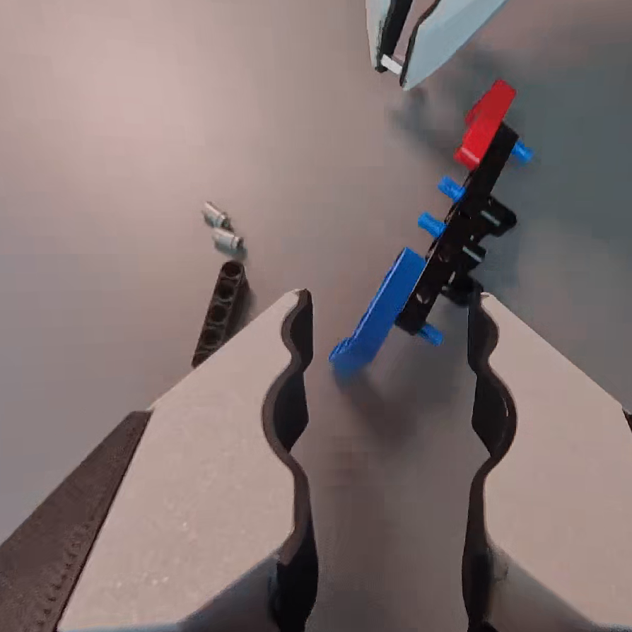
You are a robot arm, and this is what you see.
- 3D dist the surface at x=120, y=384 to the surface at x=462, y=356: 10.6 cm
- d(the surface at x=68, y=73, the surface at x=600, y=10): 22.4 cm
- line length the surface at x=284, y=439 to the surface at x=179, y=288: 10.0 cm
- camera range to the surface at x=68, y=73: 23.2 cm
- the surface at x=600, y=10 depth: 25.0 cm
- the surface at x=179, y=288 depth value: 19.4 cm
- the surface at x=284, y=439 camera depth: 10.6 cm
